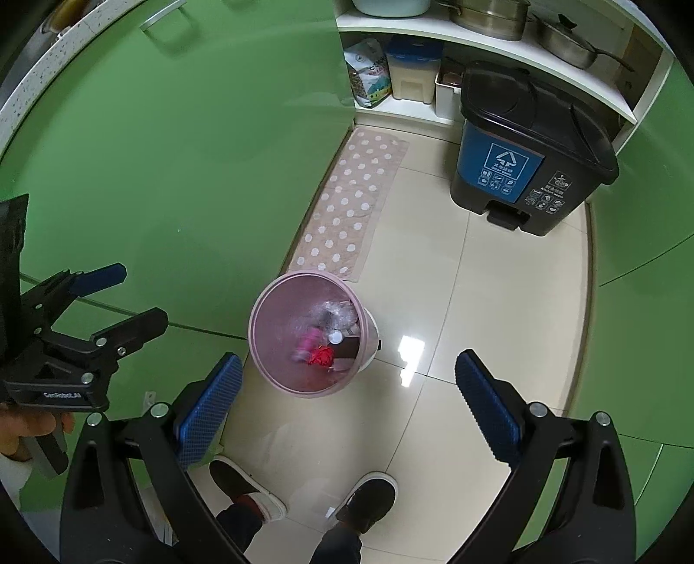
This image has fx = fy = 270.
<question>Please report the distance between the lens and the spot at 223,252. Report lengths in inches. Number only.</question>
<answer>18.6</answer>
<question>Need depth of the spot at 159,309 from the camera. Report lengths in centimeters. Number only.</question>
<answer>13.2</answer>
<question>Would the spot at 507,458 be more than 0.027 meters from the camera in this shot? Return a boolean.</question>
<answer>True</answer>
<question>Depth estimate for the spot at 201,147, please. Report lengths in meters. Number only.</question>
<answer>0.327</answer>
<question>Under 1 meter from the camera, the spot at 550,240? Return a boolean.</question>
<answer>True</answer>
